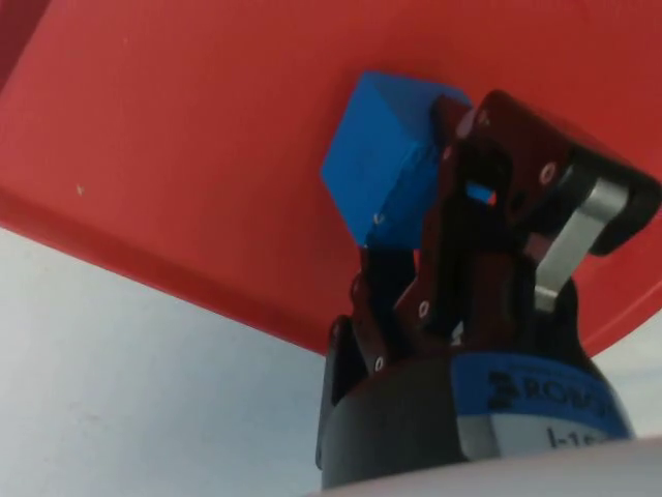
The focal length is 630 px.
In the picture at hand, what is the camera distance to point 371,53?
0.879 feet

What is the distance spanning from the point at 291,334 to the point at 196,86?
0.15 meters

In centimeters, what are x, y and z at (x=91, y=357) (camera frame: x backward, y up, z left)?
(-35.1, -5.4, 13.4)

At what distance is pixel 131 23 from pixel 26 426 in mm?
254

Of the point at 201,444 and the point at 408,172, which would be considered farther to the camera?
the point at 201,444

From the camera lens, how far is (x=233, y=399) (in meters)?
0.40

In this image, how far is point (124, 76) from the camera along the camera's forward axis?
253 mm

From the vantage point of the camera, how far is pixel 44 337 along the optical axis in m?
0.34

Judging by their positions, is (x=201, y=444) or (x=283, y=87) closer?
(x=283, y=87)

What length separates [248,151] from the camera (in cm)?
28.6

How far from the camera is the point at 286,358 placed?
38.6 centimetres

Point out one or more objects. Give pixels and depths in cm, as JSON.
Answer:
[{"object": "block", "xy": [381, 172], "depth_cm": 23.2}]

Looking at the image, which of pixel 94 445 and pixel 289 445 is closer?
pixel 94 445

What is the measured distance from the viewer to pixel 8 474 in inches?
15.81

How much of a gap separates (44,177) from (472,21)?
195 millimetres

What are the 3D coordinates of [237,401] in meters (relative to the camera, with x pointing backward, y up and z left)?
(-0.402, -0.090, 0.061)

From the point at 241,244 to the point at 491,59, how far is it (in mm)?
148

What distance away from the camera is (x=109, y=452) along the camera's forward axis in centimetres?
40.8
